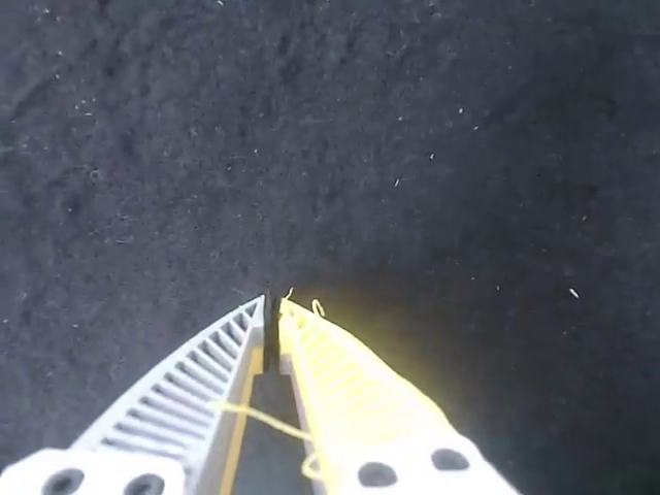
[INFO] shallower of pixel (489, 475) and pixel (298, 91): pixel (489, 475)
[INFO] camera range to pixel (357, 301): 14.3cm
[INFO] camera depth of pixel (318, 330): 11.6cm
[INFO] range to pixel (556, 271): 13.9cm
[INFO] pixel (186, 209) distance from lens: 14.8cm
[INFO] range pixel (489, 475) to pixel (318, 330): 5.3cm
[INFO] camera-to-pixel (493, 83) distance: 14.4cm
[INFO] true distance pixel (186, 209) to pixel (357, 301): 6.1cm
